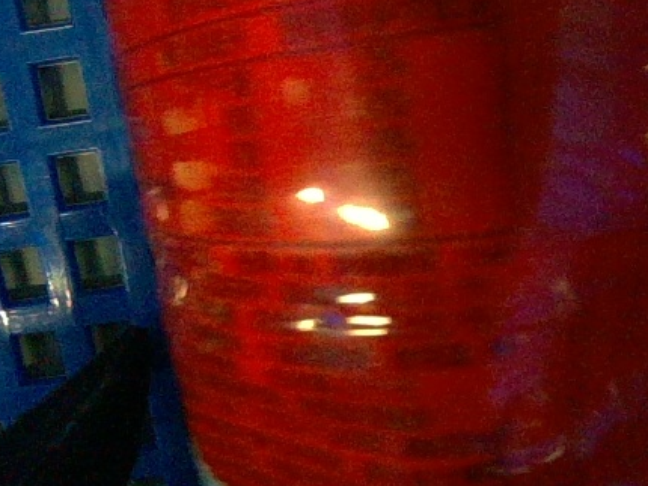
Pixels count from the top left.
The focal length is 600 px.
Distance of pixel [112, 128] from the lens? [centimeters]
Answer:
Pixel [112, 128] is at a depth of 9.3 cm.
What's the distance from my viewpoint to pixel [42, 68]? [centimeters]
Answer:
The distance from the camera to pixel [42, 68] is 9.4 cm.
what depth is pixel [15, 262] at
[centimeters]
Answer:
The distance between the lens and pixel [15, 262] is 10.0 cm.
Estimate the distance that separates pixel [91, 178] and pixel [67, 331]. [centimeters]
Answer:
Pixel [67, 331] lies at a distance from pixel [91, 178] of about 2.6 cm.
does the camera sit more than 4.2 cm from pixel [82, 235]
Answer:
yes
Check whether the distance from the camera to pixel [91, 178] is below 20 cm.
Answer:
yes
